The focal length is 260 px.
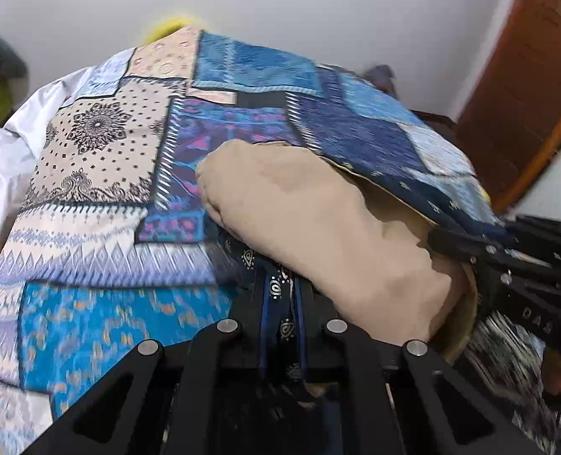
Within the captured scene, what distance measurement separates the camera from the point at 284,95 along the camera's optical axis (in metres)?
0.440

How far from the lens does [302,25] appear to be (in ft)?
3.282

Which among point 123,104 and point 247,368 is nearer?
point 247,368

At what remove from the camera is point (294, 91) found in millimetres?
447

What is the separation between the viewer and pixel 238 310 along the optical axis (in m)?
0.087

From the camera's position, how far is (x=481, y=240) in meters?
0.115

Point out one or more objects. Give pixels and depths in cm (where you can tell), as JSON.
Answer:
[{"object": "patchwork bed cover", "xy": [104, 200], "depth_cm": 25.8}, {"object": "garment", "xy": [324, 235], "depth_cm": 12.1}, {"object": "wooden door", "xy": [535, 87]}]

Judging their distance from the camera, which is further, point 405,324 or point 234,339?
point 405,324

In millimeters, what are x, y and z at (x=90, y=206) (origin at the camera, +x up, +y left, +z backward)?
(21, 227, -249)

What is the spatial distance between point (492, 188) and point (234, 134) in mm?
2019

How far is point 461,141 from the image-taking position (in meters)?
1.735

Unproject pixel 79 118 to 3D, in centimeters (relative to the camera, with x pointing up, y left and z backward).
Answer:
(16.7, 32.1, -29.0)

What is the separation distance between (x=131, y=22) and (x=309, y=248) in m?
1.305

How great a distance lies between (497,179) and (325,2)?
67.13 inches

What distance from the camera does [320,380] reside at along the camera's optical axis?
6.6 centimetres

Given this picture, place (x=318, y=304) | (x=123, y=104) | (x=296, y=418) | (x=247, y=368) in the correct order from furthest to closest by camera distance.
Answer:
(x=123, y=104)
(x=296, y=418)
(x=318, y=304)
(x=247, y=368)

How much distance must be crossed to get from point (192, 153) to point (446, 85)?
2.095m

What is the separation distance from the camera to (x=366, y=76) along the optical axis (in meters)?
1.276
